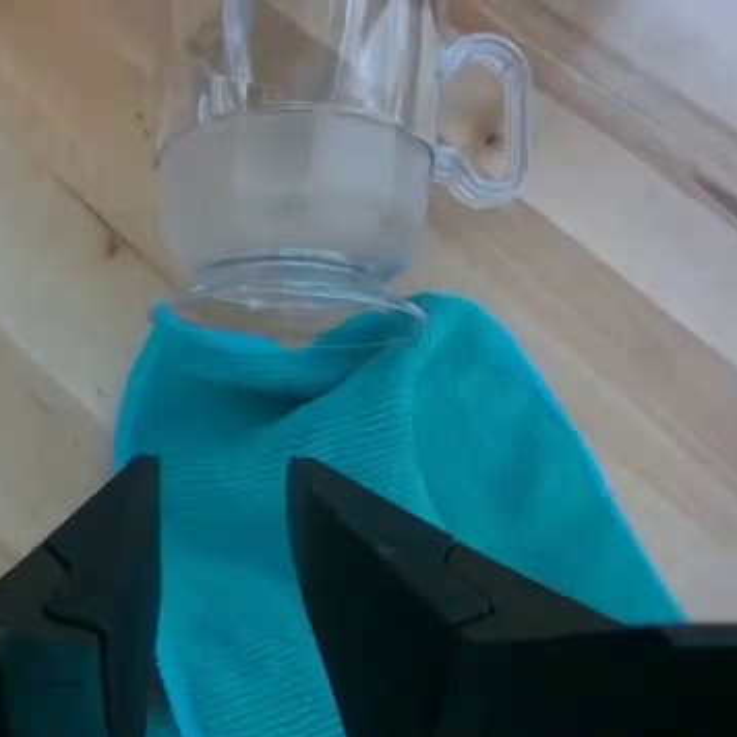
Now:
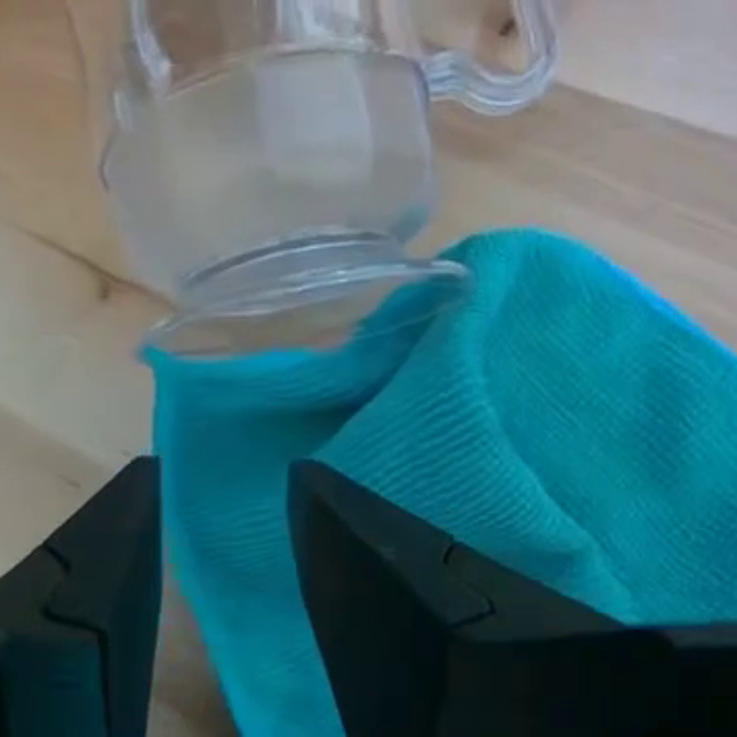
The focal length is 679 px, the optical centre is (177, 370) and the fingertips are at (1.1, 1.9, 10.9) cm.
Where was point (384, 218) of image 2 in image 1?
[375, 260]
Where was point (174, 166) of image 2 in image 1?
[233, 172]
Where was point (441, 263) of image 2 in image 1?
[409, 305]
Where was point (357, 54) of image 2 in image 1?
[397, 131]
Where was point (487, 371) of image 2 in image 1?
[413, 397]
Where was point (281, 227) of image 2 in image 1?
[298, 243]
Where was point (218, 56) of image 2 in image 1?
[296, 96]
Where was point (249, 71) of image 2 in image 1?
[317, 117]
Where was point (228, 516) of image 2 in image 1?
[174, 465]
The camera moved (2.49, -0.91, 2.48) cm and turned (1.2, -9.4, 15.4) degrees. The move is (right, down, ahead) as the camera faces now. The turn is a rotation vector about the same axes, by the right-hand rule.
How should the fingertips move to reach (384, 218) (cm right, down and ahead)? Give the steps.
Same point in image 1: (375, 260)
Lens distortion: small
Corrected for the turn = (375, 260) rotated by (-1.2, 9.4, -15.4) degrees = (463, 202)
Shift in x = 463 - 384 = 79 px
Pixels from centre = 463 - 177 = 286 px
Depth = (focal length * move right - pixels from centre * move ahead) / shift = (679 * 2.49 - 286 * 2.48) / 79 = (1690.71 - 709.28) / 79 = 981.43 / 79 = 12.4 cm
Right of the camera = (x - centre x) * depth / focal length = (384 - 177) * 12.4 / 679 = 3.8 cm
Down from the camera = (y - centre y) * depth / focal length = (218 - 370) * 12.4 / 679 = -2.8 cm
Offset = (right, down, depth) - fingertips = (3.8, -2.8, 12.4) - (1.1, 1.9, 10.9) = (2.7, -4.7, 1.5) cm
Between the fingers? no
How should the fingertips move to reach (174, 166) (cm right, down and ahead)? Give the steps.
Same point in image 1: (233, 172)
Lens distortion: small
Corrected for the turn = (233, 172) rotated by (-1.2, 9.4, -15.4) degrees = (291, 160)
Shift in x = 291 - 174 = 117 px
Pixels from centre = 291 - 177 = 114 px
Depth = (focal length * move right - pixels from centre * move ahead) / shift = (679 * 2.49 - 114 * 2.48) / 117 = (1690.71 - 282.72) / 117 = 1407.99 / 117 = 12.0 cm
Right of the camera = (x - centre x) * depth / focal length = (174 - 177) * 12.0 / 679 = -0.1 cm
Down from the camera = (y - centre y) * depth / focal length = (166 - 370) * 12.0 / 679 = -3.6 cm
Offset = (right, down, depth) - fingertips = (-0.1, -3.6, 12.0) - (1.1, 1.9, 10.9) = (-1.2, -5.5, 1.1) cm
Between the fingers? no
